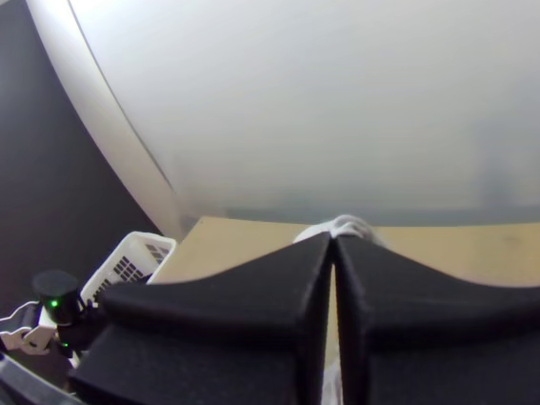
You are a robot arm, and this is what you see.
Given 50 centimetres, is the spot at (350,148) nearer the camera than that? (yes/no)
No.
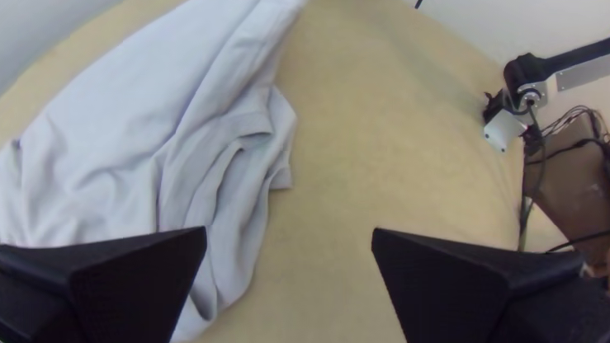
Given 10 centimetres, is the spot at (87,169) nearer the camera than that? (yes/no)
No.
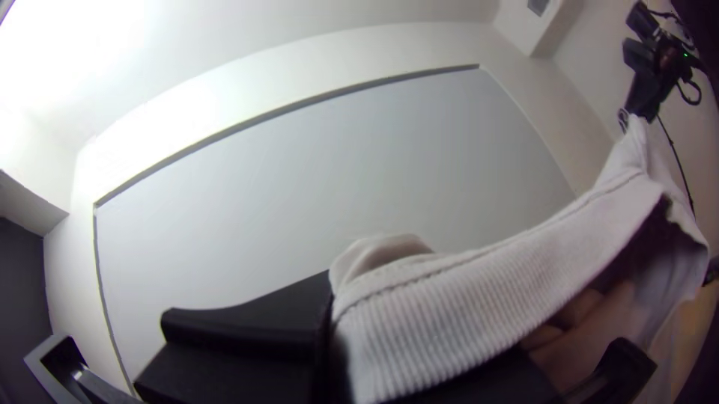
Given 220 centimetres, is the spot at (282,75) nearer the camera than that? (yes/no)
Yes.
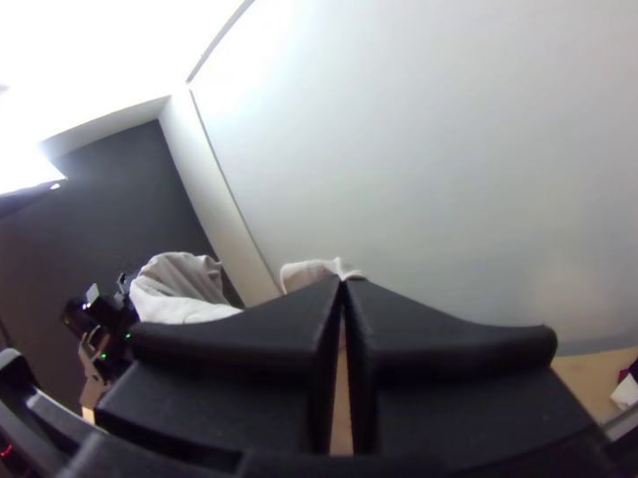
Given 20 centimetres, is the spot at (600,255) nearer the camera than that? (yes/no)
No.
